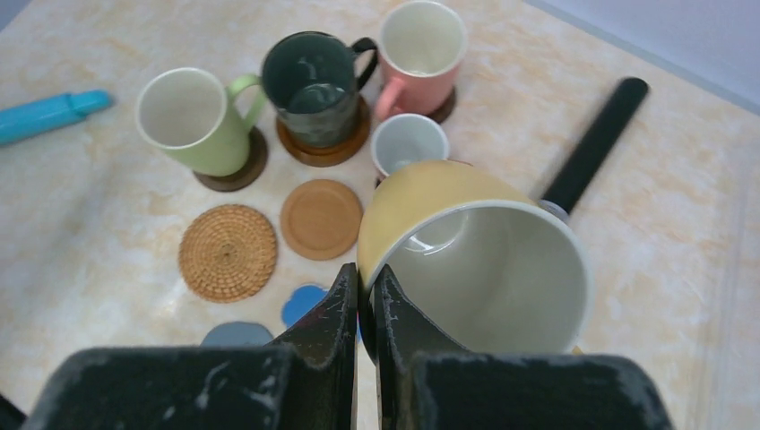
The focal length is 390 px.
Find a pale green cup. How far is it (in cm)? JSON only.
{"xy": [191, 124], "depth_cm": 40.8}
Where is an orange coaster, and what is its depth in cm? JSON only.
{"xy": [320, 215], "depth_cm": 42.5}
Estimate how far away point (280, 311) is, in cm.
40.8
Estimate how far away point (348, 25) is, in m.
0.488
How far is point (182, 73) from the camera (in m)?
0.354
